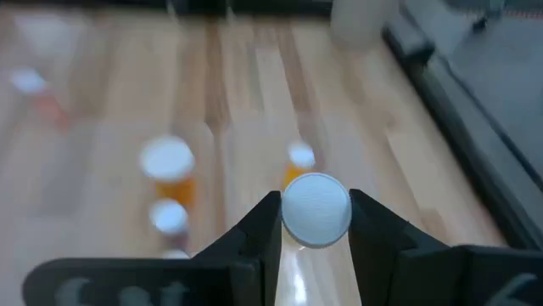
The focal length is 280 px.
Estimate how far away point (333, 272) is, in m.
0.293
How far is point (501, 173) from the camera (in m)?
0.402
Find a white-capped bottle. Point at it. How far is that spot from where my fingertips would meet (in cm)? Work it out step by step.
Where the fingertips would meet: at (299, 201), depth ≈ 10.9 cm
White-capped bottle: at (316, 209), depth ≈ 9.5 cm
Forward = object depth − fingertip depth = 9.5 − 10.9 = -1.4 cm
Right of the fingertips ≈ 0.4 cm
Down from the fingertips ≈ 0.0 cm
Distance = √(forward² + right² + down²) = √((-1.4)² + 0.4² + 0.0²) = 1.5 cm
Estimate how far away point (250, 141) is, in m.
0.383
